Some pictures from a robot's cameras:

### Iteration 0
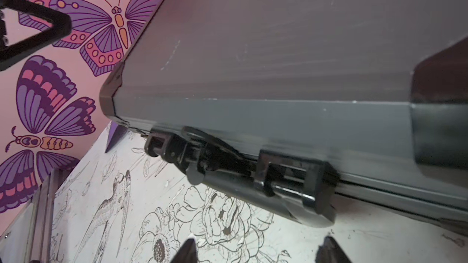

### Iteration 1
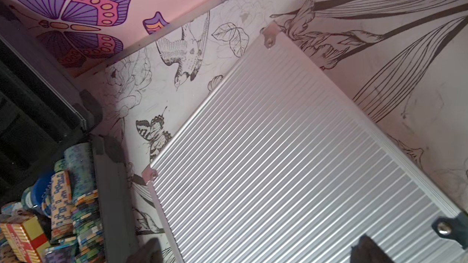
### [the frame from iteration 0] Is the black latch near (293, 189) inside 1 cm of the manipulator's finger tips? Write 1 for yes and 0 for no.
0

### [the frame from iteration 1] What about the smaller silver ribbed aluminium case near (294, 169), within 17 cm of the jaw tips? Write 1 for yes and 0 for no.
1

